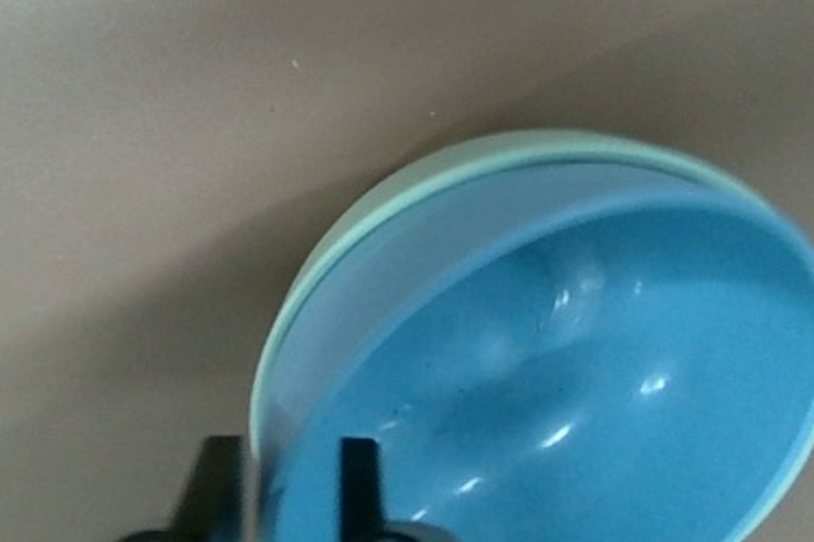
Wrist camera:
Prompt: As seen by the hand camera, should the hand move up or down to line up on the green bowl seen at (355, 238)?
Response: up

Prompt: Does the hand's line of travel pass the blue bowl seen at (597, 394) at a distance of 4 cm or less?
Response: no

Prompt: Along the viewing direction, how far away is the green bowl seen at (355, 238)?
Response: 19.0 cm

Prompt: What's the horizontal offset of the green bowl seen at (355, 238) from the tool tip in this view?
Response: 1.3 cm to the right

